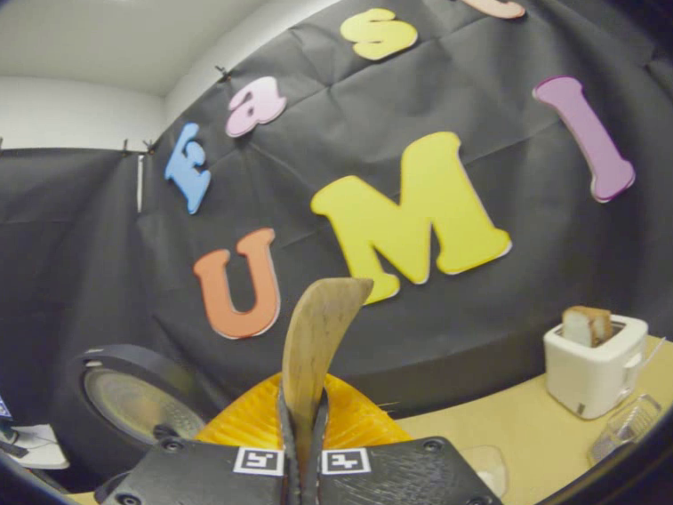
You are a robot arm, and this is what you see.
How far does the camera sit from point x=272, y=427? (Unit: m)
approx. 0.086 metres
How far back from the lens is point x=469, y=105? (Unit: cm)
approx. 52.9 centimetres
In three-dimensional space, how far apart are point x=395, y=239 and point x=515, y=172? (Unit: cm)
approx. 31.0 centimetres
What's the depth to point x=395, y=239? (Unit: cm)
approx. 61.0 centimetres
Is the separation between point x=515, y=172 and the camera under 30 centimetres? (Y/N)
N
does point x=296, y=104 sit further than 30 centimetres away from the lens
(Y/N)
Y
